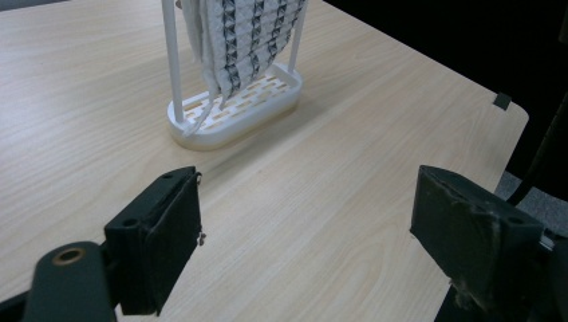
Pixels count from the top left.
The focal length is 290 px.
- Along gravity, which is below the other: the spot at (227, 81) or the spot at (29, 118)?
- the spot at (29, 118)
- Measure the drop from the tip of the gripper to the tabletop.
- 134 millimetres
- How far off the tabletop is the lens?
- 222 millimetres
